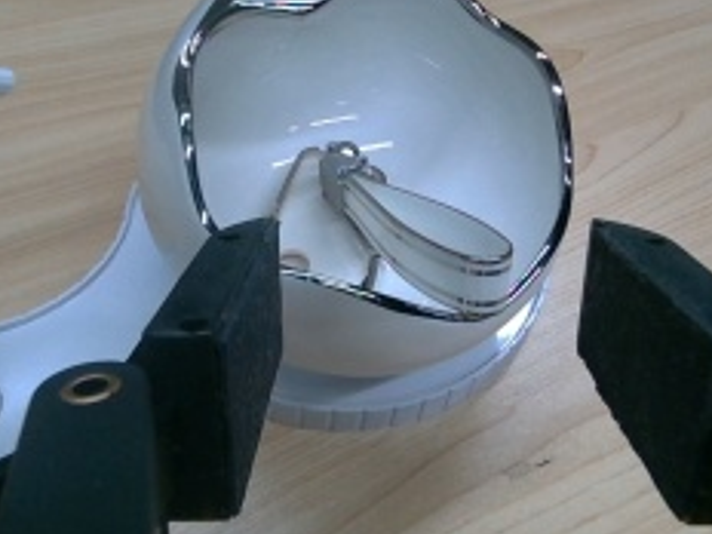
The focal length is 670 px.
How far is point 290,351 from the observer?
184 mm

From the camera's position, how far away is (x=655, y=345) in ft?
0.270

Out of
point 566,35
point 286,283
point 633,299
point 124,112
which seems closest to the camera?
point 633,299

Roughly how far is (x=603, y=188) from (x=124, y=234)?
0.211m

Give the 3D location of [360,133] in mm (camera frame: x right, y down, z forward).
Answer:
(2, -51, 252)

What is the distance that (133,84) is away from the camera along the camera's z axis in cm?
32.3

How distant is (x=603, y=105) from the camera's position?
1.127 feet

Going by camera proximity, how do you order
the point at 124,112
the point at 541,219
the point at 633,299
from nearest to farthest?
the point at 633,299
the point at 541,219
the point at 124,112

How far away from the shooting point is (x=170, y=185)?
0.167m

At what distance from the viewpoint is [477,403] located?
23.9cm

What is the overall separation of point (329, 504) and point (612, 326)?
0.145 meters

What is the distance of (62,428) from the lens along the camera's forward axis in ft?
0.204

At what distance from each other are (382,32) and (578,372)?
14.4cm

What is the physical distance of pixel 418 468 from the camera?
224 mm

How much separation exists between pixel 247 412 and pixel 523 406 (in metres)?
0.175

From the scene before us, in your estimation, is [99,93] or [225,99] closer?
[225,99]

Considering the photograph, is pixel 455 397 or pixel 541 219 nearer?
pixel 541 219

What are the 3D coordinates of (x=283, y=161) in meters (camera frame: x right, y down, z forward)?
(-0.027, -0.040, 0.251)

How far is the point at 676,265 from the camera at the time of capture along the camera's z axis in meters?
0.085

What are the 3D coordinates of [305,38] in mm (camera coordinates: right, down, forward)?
(-18, -79, 228)

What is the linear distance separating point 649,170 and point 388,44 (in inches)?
6.17

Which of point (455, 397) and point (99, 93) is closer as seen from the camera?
point (455, 397)

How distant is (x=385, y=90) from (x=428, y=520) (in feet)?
0.493
